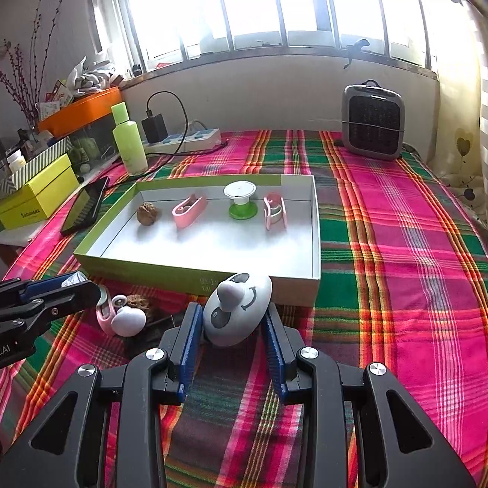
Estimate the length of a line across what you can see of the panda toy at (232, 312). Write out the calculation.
Real span: about 4.1 cm
Edges: (212, 344), (257, 274)
Span in pixels = sqrt((257 - 212)^2 + (344 - 274)^2) = 83 px
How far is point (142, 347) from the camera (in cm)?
14.5
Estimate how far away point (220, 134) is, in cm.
48.2
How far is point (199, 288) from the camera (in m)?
0.183
